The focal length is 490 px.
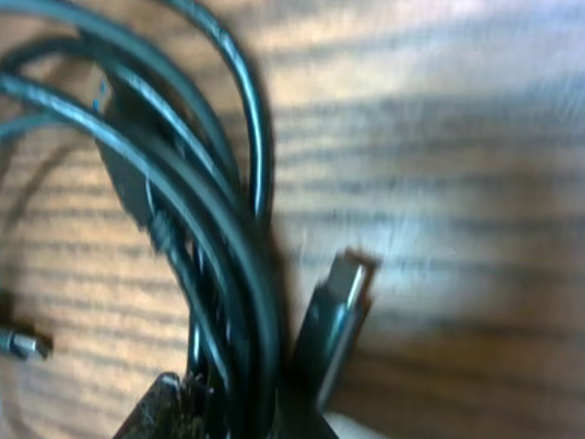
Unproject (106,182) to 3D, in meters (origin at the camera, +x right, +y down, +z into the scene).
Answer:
(-0.048, -0.009, 0.120)

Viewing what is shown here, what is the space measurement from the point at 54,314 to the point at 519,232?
114 millimetres

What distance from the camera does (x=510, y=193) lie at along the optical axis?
9.1cm

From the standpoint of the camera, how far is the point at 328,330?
9.9 centimetres

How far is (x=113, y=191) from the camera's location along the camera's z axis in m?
0.120

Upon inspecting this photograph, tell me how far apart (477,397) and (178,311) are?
0.216 feet

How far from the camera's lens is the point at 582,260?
88 millimetres

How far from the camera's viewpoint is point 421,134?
9.5 centimetres

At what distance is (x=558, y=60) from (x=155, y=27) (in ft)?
0.276

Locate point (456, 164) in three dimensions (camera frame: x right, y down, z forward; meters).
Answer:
(0.030, -0.010, 0.094)

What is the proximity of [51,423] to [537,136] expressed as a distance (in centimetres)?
13.8

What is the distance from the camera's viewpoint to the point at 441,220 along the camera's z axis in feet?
0.311

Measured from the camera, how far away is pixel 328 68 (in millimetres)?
101

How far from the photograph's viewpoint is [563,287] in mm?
89

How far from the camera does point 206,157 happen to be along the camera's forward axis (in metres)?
0.101

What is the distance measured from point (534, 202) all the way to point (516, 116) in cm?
1.5

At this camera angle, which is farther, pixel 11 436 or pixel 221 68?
pixel 11 436

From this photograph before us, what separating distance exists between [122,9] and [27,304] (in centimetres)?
8.5

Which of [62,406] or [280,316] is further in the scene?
[62,406]

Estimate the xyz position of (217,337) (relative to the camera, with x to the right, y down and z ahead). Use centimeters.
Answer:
(-1.6, 2.4, 10.0)

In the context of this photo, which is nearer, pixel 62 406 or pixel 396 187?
pixel 396 187
